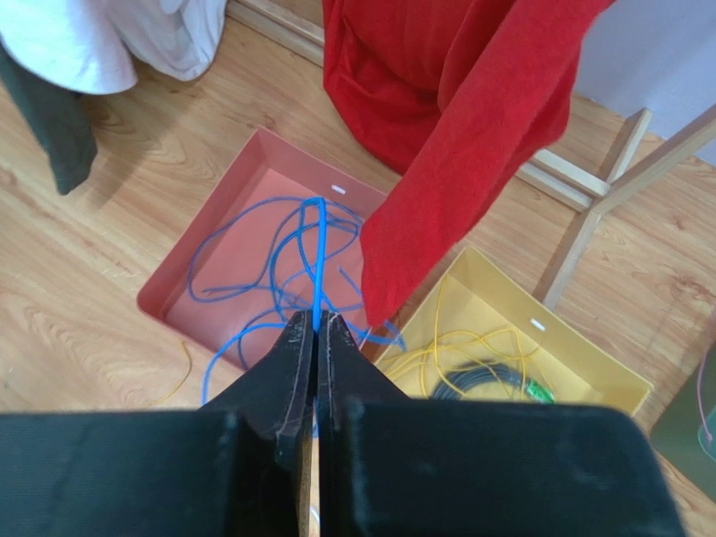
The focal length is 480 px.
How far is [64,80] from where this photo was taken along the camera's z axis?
0.273m

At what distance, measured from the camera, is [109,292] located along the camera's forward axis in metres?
0.435

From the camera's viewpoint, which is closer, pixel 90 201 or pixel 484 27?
pixel 484 27

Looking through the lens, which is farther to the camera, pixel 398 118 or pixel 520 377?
pixel 398 118

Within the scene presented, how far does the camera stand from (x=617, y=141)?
0.549m

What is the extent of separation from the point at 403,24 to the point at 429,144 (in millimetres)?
205

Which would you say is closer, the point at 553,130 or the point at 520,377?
the point at 553,130

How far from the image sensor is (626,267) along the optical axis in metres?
0.505

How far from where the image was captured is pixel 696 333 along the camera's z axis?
49.1cm

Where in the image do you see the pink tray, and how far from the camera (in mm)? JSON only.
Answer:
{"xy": [285, 168], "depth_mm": 477}

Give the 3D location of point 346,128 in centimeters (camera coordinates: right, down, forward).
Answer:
(-1.4, -15.1, 52.0)

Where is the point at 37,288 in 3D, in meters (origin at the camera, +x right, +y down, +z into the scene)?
(-0.304, 0.019, 0.427)

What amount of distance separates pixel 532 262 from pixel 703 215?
0.655ft

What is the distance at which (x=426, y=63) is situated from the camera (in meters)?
0.360

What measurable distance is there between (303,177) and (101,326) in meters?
0.238

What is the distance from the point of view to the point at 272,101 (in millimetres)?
521

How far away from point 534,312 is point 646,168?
0.152 m

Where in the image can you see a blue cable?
(320, 258)

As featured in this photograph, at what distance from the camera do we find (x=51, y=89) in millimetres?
352
